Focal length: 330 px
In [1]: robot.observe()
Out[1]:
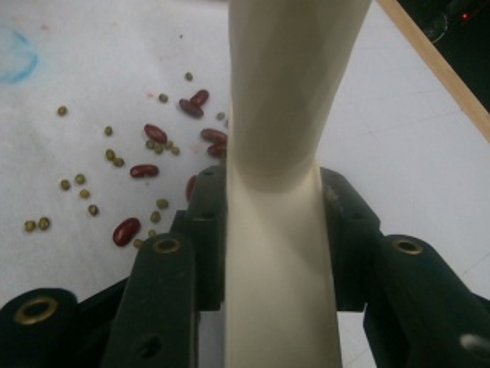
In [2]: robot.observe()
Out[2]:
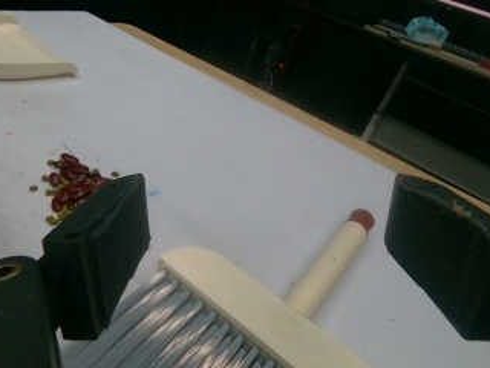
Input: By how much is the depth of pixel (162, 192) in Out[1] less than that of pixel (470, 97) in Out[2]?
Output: 1.193 m.
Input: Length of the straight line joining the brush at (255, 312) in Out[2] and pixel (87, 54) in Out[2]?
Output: 0.435 m.
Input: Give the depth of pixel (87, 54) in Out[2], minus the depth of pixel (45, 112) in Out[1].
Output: 0.295 m.
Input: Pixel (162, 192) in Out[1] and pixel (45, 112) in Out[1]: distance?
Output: 0.072 m.
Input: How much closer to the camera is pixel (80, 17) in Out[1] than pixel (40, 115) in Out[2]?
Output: 0.108 m.
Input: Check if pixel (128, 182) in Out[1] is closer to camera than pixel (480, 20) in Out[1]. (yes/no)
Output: Yes.
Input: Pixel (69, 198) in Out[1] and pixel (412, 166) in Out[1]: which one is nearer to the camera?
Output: Pixel (69, 198) in Out[1].
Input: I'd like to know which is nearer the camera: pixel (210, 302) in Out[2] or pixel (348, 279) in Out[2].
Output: Pixel (210, 302) in Out[2].
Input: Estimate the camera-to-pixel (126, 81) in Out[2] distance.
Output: 0.424 m.
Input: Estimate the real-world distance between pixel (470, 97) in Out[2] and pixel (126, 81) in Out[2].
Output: 1.445 m.
